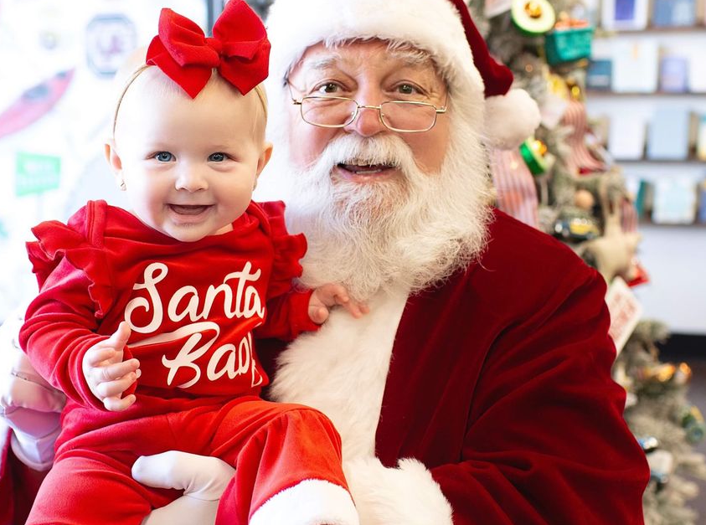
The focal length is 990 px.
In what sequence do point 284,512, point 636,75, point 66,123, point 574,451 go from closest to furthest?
point 284,512 → point 574,451 → point 66,123 → point 636,75

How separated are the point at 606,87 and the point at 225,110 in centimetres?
616

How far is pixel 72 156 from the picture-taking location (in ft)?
11.1

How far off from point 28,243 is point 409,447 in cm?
67

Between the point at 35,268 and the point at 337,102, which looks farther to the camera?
the point at 337,102

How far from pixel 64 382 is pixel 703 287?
6.50 meters

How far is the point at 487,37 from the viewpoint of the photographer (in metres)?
2.79

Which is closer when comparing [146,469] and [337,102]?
[146,469]

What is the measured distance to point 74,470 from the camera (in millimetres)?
1264

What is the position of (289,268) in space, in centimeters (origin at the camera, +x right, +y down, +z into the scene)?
(-10, 1, 154)

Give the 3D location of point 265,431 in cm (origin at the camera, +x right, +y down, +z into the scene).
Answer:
(-11, 22, 127)

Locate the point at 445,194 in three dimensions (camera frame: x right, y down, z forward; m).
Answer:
(0.16, -0.12, 1.74)

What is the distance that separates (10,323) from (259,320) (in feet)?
1.41

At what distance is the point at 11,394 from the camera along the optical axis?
1437 mm

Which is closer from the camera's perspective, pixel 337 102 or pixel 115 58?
pixel 337 102

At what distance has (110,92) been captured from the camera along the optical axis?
4.51 ft

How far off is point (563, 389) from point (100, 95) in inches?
95.0

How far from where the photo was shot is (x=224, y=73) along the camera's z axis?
51.1 inches

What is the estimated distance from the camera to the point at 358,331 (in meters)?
1.68

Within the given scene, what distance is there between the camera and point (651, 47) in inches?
272

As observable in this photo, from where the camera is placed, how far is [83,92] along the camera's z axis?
135 inches

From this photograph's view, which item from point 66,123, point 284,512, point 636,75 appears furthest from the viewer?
point 636,75

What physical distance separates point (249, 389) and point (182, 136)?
381 mm
